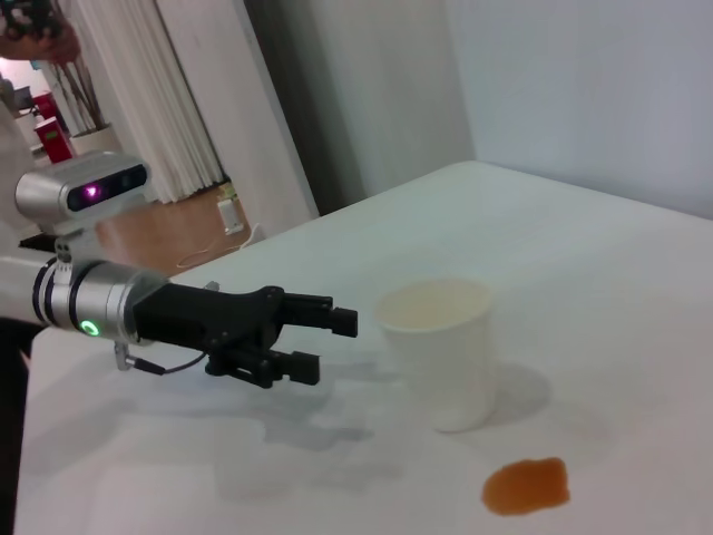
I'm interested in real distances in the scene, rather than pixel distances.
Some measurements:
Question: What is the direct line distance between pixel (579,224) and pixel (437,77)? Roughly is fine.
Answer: 66 centimetres

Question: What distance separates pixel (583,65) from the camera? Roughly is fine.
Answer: 65 centimetres

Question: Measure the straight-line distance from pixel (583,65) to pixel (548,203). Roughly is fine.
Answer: 14 centimetres

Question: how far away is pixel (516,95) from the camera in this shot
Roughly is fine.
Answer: 75 centimetres

